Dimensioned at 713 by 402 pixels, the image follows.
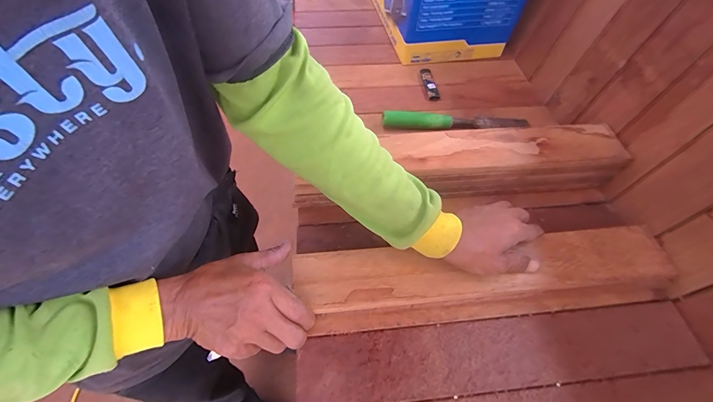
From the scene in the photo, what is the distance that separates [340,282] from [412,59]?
0.450 metres

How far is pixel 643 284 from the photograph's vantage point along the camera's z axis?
1.210 feet

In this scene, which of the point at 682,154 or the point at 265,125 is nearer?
the point at 265,125

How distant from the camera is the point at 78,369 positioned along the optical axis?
25.6 cm

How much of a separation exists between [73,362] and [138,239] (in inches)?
3.91

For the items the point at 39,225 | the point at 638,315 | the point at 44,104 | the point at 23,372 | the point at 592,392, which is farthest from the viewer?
the point at 638,315

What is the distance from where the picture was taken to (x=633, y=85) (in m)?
0.420

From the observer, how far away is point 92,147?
0.197 m

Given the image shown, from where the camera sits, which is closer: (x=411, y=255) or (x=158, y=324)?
(x=158, y=324)

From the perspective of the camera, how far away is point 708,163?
1.138 feet

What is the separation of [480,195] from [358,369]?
273 mm

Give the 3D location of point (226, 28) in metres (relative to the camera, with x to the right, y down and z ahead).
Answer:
(-0.087, -0.115, 0.219)

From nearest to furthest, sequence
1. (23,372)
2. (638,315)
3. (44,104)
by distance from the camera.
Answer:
(44,104) → (23,372) → (638,315)

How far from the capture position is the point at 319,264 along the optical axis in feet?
1.173

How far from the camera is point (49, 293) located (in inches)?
9.54

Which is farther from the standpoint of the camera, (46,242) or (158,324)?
(158,324)

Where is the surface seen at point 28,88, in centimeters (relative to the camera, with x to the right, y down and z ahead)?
(-15.7, -5.4, 15.8)

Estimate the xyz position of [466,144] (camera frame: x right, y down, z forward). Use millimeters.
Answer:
(140, -72, 419)

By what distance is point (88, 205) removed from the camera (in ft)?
0.693

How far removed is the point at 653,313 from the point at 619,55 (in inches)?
12.82

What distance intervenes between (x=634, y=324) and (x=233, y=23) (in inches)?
18.87

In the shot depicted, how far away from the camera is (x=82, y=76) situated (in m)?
0.172

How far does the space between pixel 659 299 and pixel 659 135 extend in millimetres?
194
